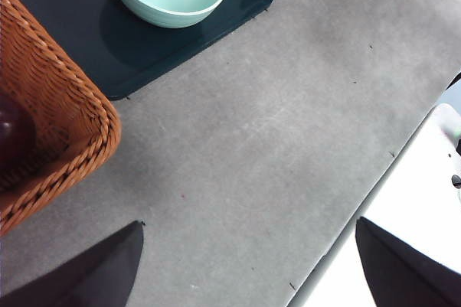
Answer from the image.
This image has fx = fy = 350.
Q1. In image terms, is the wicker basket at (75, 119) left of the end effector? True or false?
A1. true

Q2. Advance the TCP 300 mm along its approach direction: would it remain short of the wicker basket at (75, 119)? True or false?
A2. false

